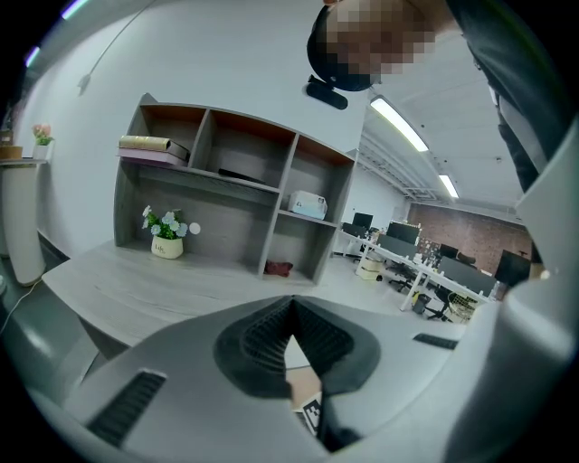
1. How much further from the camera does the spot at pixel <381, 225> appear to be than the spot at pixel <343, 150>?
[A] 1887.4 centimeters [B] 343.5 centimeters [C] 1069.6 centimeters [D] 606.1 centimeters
B
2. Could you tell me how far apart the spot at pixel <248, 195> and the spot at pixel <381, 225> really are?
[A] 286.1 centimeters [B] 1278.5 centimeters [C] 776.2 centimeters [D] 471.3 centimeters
D
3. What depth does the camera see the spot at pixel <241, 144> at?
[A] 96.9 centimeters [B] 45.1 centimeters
B
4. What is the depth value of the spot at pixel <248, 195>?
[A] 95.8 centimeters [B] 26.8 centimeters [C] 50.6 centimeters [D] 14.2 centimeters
C
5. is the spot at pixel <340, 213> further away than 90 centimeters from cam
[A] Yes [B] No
B
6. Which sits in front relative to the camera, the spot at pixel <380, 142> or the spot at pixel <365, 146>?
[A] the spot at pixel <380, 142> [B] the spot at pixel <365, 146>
A
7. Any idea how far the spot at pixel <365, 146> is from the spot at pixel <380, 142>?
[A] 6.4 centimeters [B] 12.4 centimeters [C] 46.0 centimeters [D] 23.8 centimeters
C
